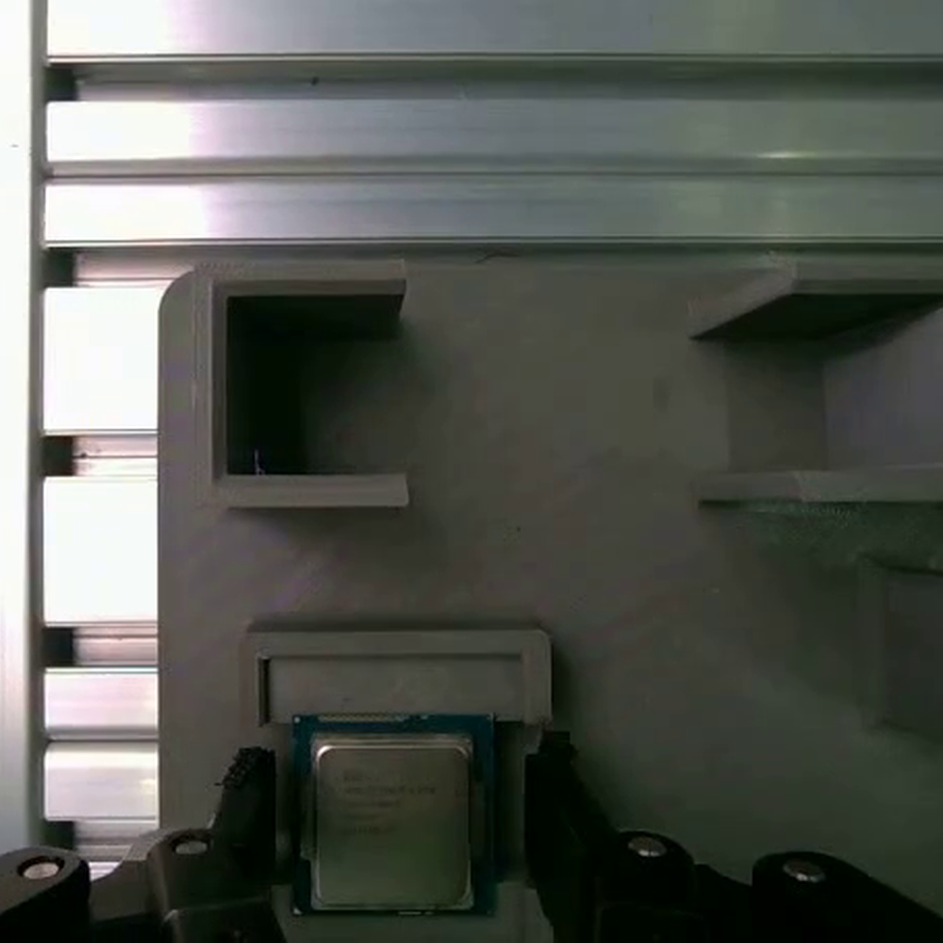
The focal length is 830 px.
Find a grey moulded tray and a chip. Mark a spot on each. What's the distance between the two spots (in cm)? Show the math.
Grey moulded tray: at (863, 382), depth ≈ 15.2 cm
Chip: at (398, 838), depth ≈ 14.9 cm
Gap in the image plane ≈ 12.0 cm
Depth gap = 15.2 − 14.9 = 0.3 cm
Straight-line distance = √(gap in the image plane² + depth gap²) = √(12.0² + 0.3²) = 12.0 cm
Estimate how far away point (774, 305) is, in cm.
14.0
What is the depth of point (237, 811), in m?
0.129
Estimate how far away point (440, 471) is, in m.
0.166
